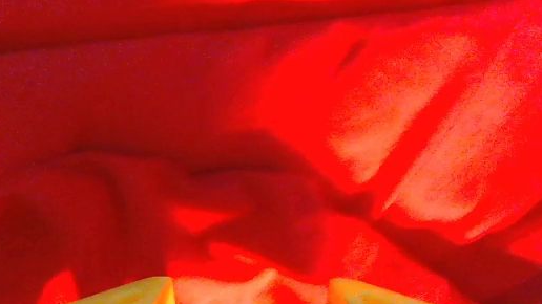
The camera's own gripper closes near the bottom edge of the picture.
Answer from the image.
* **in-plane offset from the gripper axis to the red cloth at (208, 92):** Left by 1.2 cm; up by 3.5 cm
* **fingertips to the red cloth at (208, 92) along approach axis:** 4.3 cm
